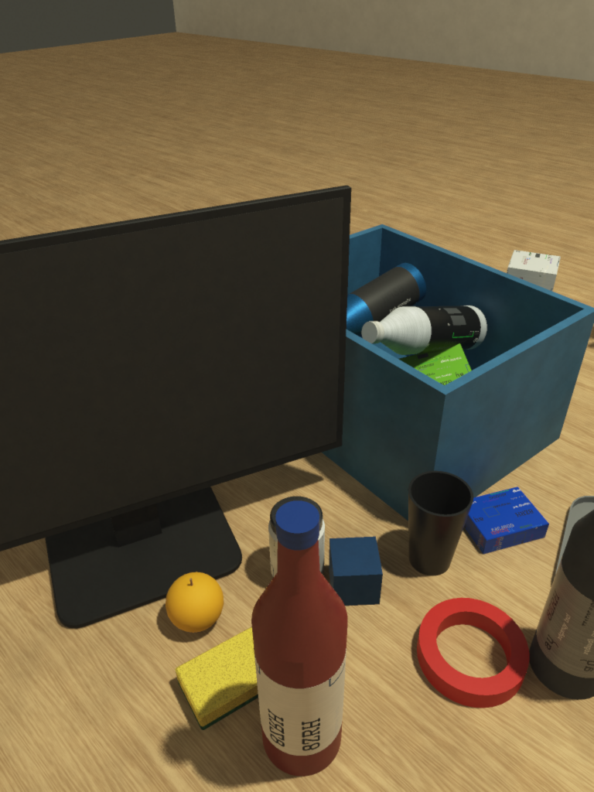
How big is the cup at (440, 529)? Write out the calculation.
Actual span ≈ 12.4 cm
Opposite edges: (440, 471), (440, 574)
Apparent span = 574 - 471 = 103 px
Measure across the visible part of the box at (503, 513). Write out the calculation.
Actual span ≈ 7.3 cm
Opposite edges: (497, 492), (512, 545)
Apparent span = √((512 - 497)² + (545 - 492)²) = 55 px
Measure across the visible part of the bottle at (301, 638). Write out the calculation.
Actual span ≈ 7.2 cm
Opposite edges: (253, 638), (346, 638)
Apparent span = 346 - 253 = 93 px
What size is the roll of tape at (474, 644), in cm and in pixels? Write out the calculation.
Actual span ≈ 11.2 cm
Opposite edges: (454, 700), (490, 604)
Apparent span = √((490 - 454)² + (700 - 604)²) = 103 px
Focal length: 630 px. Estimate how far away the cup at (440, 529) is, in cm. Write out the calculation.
Depth = focal length · actual span / apparent span = 630 · 12.4 / 103 = 75.8 cm
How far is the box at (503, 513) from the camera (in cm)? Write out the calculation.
Depth = focal length · actual span / apparent span = 630 · 7.3 / 55 = 83.6 cm
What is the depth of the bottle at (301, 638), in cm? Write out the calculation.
Depth = focal length · actual span / apparent span = 630 · 7.2 / 93 = 48.8 cm
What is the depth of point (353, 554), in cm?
71.2
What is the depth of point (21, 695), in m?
0.641
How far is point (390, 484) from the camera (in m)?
0.824
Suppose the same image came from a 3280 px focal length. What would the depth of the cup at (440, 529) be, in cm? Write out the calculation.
Depth = focal length · actual span / apparent span = 3280 · 12.4 / 103 = 394.9 cm
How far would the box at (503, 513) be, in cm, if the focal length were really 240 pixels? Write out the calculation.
Depth = focal length · actual span / apparent span = 240 · 7.3 / 55 = 31.9 cm
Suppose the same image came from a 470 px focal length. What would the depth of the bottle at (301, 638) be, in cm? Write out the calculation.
Depth = focal length · actual span / apparent span = 470 · 7.2 / 93 = 36.4 cm
